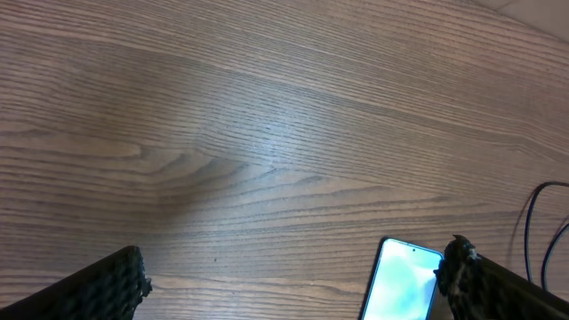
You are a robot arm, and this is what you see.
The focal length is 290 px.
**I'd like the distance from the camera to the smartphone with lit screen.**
About 35.5 cm.

